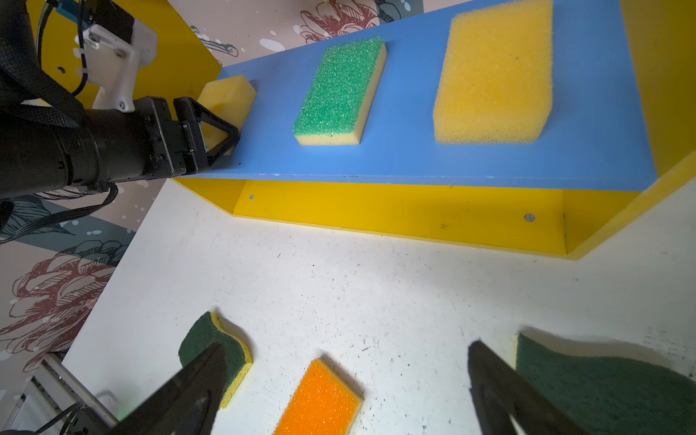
Q: How far does the spot at (259,126) lie from the point of view of this shot?
A. 0.46 m
B. 0.13 m
C. 0.30 m
D. 0.20 m
A: C. 0.30 m
Q: How far does the spot at (69,245) lie from the point of view of this shot?
A. 0.13 m
B. 0.53 m
C. 0.26 m
A: B. 0.53 m
Q: How far does the spot at (156,147) lie from the point of view of this shot?
A. 0.45 m
B. 0.06 m
C. 0.11 m
D. 0.23 m
A: D. 0.23 m
Q: How far does the spot at (621,149) lie from the point of view of this shot?
A. 0.09 m
B. 0.15 m
A: B. 0.15 m
Q: How far does the spot at (483,91) lie from the point of view of this shot?
A. 0.06 m
B. 0.10 m
C. 0.17 m
D. 0.04 m
A: C. 0.17 m
Q: How far does the spot at (150,275) lie from the point of view of this shot?
A. 0.49 m
B. 0.82 m
A: A. 0.49 m
Q: Please report the distance between the lens and the spot at (634,41).
A. 0.17 m
B. 0.29 m
A: A. 0.17 m
